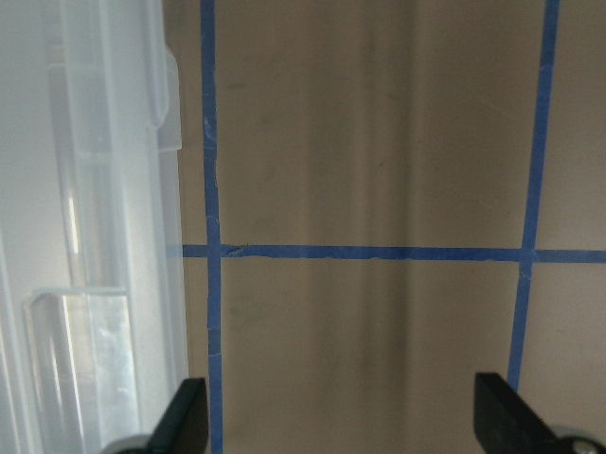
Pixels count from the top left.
Taking depth into account, what's the distance between point (313,27) and point (338,26)?
17 mm
Camera distance of point (461,46)?
307 mm
Is it the case that point (579,100) is closer to the camera than point (355,428)? Write 1 for yes and 0 for no.
1
If you measured straight from point (418,324) to point (461,46) with a ruler, what would you get?
207 mm
Has point (338,26) got more than 560 mm of space between it and the camera? Write 1 for yes and 0 for no.
0
How far into the scene is point (418,324), counting from the camera?
344 mm
